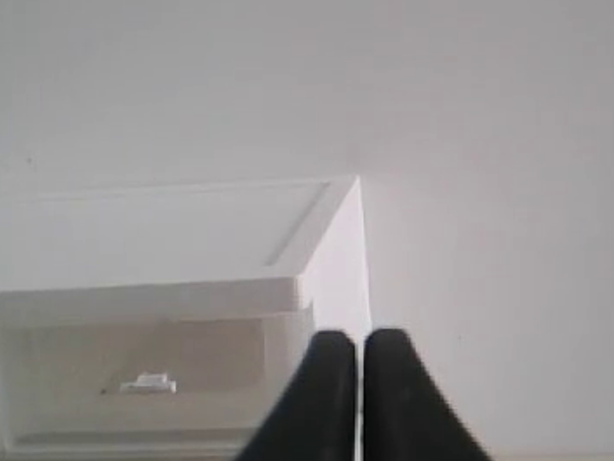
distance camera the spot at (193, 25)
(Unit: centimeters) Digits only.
63.9

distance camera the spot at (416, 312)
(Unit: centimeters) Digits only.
67.2

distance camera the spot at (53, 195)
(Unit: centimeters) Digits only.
70.8

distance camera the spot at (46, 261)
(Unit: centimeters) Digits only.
51.9

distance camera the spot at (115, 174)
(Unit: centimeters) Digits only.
69.1

